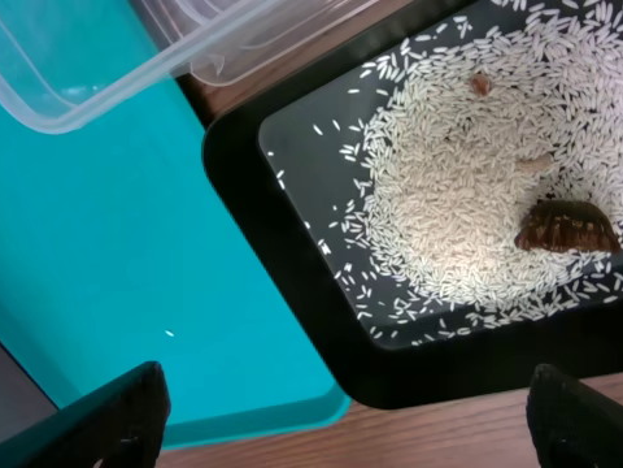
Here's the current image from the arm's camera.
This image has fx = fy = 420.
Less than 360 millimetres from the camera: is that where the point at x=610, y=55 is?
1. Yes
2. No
1
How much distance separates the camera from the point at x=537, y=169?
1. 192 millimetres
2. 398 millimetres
1
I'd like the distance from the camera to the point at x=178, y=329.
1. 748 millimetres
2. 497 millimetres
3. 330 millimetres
3
